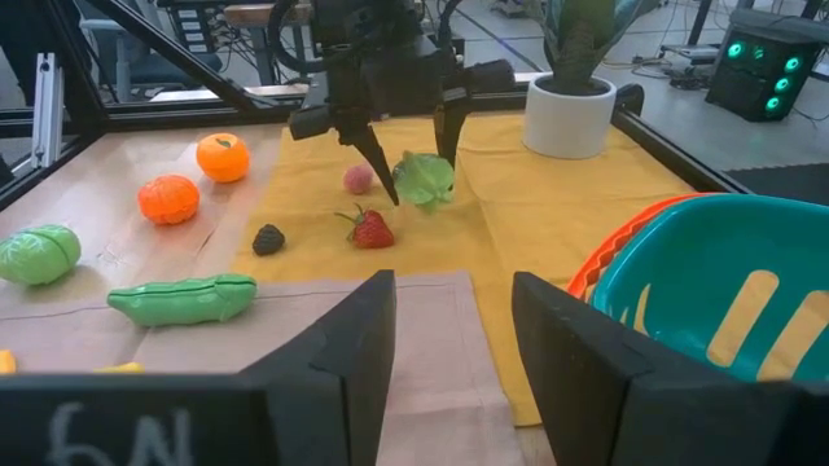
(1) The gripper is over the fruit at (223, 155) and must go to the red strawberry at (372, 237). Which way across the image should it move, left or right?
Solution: right
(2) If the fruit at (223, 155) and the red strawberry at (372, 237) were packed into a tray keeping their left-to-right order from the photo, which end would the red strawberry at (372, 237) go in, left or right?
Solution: right
